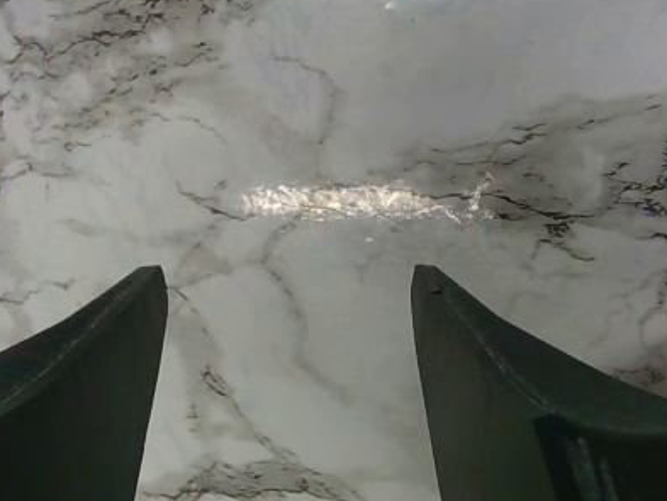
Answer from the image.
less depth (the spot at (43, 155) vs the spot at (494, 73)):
spot at (494, 73)
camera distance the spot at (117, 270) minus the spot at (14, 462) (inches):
6.9
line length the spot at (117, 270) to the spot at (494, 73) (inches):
6.2
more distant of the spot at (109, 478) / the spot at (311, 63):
spot at (311, 63)
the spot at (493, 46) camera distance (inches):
6.5
